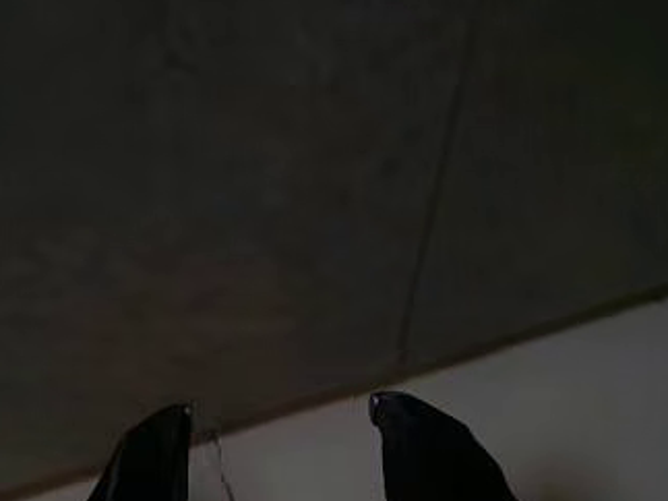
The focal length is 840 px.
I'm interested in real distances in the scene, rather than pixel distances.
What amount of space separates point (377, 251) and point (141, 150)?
9.27 inches

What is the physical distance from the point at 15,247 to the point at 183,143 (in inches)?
4.70

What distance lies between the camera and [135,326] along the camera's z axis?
1.955 ft

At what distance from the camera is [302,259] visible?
1.991 feet

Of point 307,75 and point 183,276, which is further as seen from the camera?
point 183,276

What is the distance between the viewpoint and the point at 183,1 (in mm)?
386

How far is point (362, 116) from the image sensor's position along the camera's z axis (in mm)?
501

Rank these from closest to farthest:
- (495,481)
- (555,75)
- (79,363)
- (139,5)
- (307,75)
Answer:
(495,481), (139,5), (307,75), (555,75), (79,363)

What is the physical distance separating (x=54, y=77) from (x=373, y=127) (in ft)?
0.651

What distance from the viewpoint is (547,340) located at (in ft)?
3.098

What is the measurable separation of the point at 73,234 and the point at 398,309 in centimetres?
32.5

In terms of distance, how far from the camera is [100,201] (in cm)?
47.4

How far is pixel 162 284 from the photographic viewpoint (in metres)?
0.567

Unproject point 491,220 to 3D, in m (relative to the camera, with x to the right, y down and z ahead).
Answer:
(0.118, -0.023, 0.661)

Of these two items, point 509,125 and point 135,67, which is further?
point 509,125

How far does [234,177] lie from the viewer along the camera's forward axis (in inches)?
19.80

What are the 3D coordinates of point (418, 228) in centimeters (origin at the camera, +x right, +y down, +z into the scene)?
(6.1, -1.6, 63.0)

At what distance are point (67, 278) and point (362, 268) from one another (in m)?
0.231

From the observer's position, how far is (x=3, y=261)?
48.4 centimetres

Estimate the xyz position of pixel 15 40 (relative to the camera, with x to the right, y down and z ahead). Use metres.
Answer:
(-0.142, -0.095, 0.366)

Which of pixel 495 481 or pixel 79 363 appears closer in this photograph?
pixel 495 481

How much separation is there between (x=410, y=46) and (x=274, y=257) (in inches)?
7.41

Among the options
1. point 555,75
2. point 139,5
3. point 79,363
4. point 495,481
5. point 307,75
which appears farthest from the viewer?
point 79,363
